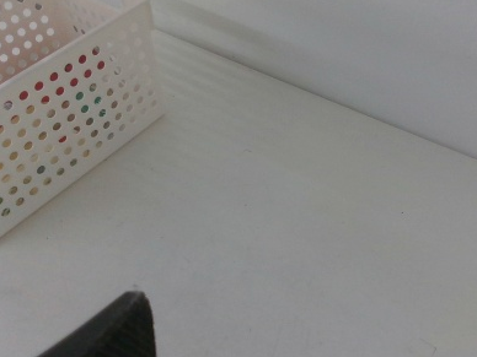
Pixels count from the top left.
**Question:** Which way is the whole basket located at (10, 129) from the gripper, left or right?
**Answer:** Left!

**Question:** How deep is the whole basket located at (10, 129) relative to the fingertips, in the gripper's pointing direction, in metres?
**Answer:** Roughly 0.358 metres.

